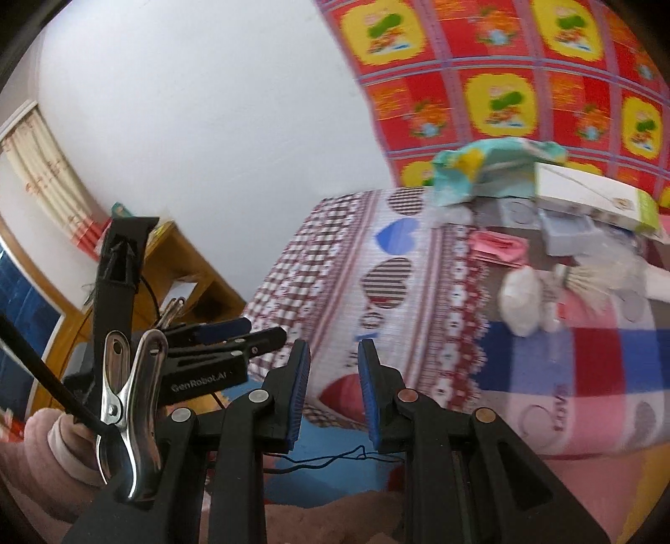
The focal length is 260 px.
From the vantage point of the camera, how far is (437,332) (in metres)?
0.265

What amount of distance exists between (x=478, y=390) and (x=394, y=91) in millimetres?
416

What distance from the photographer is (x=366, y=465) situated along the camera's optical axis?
75.5cm

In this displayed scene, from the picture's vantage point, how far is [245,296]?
4.431 feet

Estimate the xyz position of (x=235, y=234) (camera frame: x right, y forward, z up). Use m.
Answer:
(-0.362, 0.877, 0.167)

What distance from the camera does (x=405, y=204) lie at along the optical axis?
16.99 inches

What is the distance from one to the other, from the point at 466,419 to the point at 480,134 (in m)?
0.422

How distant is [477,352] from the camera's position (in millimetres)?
230

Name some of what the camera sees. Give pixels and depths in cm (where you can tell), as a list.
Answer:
- white wad (524, 301): 20.3 cm
- white carton (595, 197)
- crumpled teal wrapper (461, 172): 28.5 cm
- grey tray (570, 234)
- pink packet (501, 247): 25.9 cm

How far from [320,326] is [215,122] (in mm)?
538

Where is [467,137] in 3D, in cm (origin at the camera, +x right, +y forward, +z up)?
(21.4, 33.3, 23.4)

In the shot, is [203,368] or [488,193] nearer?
[203,368]

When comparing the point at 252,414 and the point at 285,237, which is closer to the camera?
the point at 252,414

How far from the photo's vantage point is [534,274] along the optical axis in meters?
0.223

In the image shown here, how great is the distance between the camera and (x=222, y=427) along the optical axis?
6.3 centimetres

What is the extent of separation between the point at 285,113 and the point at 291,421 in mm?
520

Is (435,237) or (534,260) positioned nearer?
(534,260)

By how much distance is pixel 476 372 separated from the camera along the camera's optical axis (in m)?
0.217
